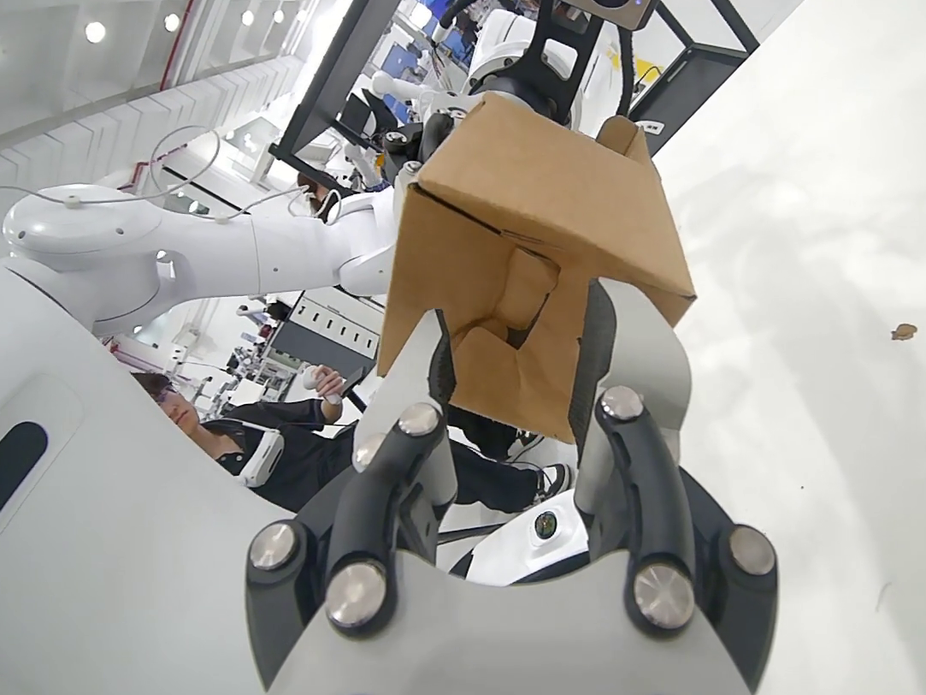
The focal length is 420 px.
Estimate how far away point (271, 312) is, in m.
2.693
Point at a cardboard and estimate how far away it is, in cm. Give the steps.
Position in the image: (520, 210)
Opposite edges: (396, 243), (693, 297)
Apparent size = sqrt((693 - 396)**2 + (297 - 243)**2) = 302 px
Real size ~ 8.5 cm
Distance from the camera = focal length * real size / apparent size = 420 * 8.5 / 302 = 11.8 cm
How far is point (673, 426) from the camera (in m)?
0.088
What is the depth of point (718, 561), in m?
0.068
